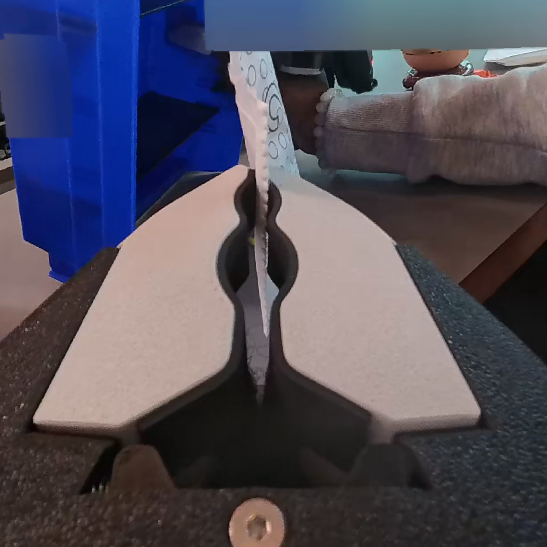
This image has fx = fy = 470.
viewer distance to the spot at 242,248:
4.1 in
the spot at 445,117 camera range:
13.2 in
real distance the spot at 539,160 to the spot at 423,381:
12.3 in
